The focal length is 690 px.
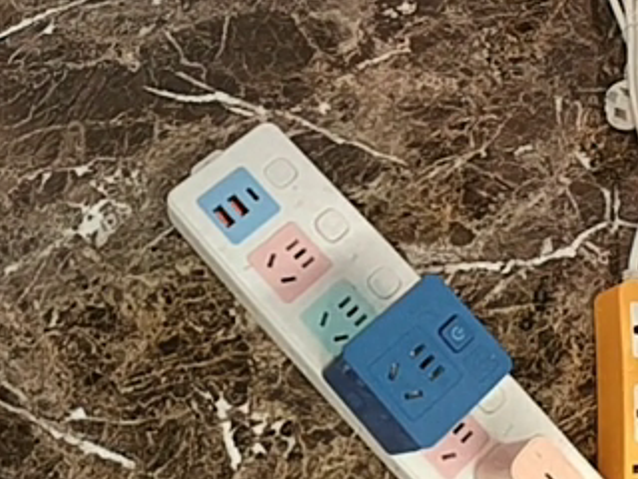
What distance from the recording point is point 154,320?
14.62 inches

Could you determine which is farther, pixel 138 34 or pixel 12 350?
pixel 138 34

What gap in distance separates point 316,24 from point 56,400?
29.3 cm

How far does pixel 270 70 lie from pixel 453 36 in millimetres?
136

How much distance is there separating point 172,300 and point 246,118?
0.124 metres

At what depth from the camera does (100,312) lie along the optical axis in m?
0.368

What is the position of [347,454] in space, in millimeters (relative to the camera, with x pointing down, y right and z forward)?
(117, 17, 363)

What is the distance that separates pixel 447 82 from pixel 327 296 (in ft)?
0.605

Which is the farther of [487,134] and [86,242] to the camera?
[487,134]

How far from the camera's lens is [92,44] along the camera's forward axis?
0.424 meters

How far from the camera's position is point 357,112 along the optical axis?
0.434 meters

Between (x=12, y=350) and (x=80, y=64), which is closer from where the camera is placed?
(x=12, y=350)

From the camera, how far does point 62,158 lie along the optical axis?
39.5 centimetres

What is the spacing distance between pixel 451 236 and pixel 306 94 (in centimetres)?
12.9

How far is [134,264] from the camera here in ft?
1.248

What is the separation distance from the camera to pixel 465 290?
0.405m

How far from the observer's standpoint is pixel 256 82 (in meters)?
0.431

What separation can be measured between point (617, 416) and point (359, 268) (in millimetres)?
176

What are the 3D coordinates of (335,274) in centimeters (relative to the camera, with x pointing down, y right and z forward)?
(1.8, 0.9, 36.4)

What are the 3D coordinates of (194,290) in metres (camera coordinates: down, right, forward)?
(0.029, -0.070, 0.381)

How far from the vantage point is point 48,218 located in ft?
1.250

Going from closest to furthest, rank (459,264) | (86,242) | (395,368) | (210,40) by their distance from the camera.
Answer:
(395,368)
(86,242)
(459,264)
(210,40)

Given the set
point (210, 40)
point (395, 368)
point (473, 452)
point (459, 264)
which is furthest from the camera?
point (210, 40)
